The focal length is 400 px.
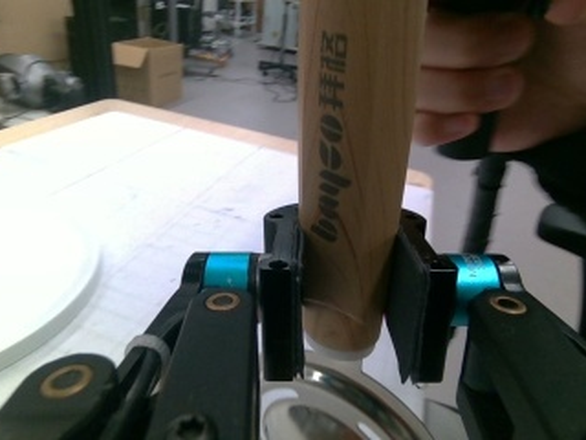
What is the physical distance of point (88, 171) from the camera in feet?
1.464

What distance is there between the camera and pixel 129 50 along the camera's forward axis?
7.582ft

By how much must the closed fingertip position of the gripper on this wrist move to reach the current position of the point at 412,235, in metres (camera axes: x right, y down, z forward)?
(0.014, -0.003, -0.023)

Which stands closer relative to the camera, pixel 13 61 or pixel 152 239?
pixel 152 239

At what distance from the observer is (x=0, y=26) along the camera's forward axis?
2.308 m

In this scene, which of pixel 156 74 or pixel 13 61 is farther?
pixel 156 74

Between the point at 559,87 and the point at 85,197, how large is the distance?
0.400 meters

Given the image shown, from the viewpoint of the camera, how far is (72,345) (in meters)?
0.250

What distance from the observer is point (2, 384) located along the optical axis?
22.3 cm

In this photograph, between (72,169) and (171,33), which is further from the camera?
(171,33)

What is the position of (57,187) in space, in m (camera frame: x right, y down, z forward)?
(-0.240, -0.033, 0.407)

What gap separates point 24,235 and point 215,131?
342 millimetres

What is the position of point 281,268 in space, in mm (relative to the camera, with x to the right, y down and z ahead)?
(-2, 9, 78)

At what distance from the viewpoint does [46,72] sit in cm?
211.9

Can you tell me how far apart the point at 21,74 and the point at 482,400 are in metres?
2.552

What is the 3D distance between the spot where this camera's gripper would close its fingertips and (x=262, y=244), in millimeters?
260

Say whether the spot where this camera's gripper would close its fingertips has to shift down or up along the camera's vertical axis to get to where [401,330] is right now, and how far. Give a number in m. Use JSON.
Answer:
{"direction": "down", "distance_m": 0.018}

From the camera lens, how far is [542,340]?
2.37 inches

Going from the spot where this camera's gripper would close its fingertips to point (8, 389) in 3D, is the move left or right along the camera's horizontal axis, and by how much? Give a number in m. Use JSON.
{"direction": "left", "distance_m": 0.170}

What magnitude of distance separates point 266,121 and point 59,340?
2.410m

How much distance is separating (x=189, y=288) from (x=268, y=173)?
0.426 metres

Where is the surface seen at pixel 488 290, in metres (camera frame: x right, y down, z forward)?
(0.037, 0.013, 0.075)

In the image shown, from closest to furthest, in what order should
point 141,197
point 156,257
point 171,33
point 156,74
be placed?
1. point 156,257
2. point 141,197
3. point 156,74
4. point 171,33

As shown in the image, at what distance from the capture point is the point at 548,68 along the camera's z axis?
0.157 meters

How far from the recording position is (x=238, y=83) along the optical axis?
334.4 centimetres

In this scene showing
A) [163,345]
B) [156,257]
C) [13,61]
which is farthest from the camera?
[13,61]

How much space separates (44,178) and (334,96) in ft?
1.435
